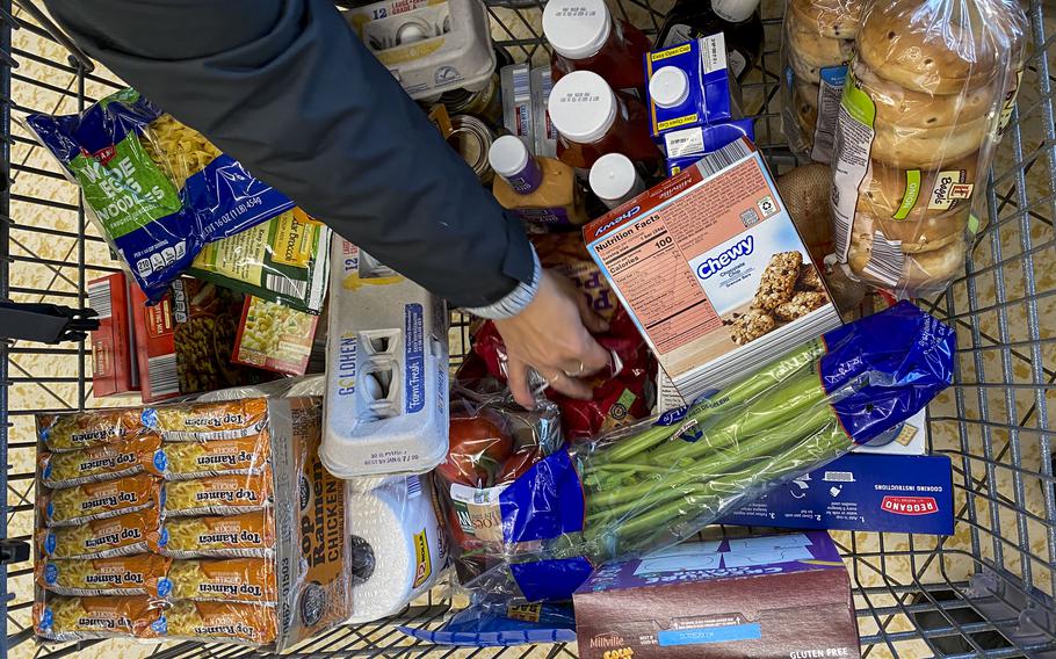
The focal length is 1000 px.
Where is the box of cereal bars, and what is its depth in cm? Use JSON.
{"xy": [714, 270], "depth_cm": 81.9}
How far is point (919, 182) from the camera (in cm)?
74.1
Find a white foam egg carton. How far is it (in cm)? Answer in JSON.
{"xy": [382, 370], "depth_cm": 88.0}
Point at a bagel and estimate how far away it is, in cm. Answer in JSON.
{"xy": [923, 103], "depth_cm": 71.1}
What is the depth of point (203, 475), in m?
0.832
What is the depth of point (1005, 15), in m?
0.705
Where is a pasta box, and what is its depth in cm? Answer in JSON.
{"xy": [862, 497], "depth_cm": 89.9}
